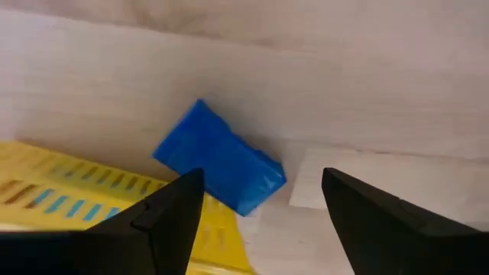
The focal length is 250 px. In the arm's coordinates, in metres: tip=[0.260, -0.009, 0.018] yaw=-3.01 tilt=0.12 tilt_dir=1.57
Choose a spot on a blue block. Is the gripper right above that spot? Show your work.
Blue block: at (222, 163)
Where the gripper would land: (265, 161)
Error right in the picture ≈ -0.021 m
Error up in the picture ≈ 0.000 m
Picture right, in the arm's axes = (cos(yaw), sin(yaw)) = (cos(-3.01), sin(-3.01)) = (-0.991, -0.131)
Picture up, in the arm's axes = (-sin(yaw), cos(yaw)) = (0.131, -0.991)
Move = error right × picture right + error up × picture up = -0.021 × (-0.991, -0.131) + 0.000 × (0.131, -0.991) = (0.021, 0.003) m
Goal = tip + move = (0.260, -0.009) + (0.021, 0.003) = (0.281, -0.006) m
Length of the move = √(0.021² + 0.003²) = 0.021 m
Lined up (within 0.02 m)? 0.021 ≥ 0.02, so no
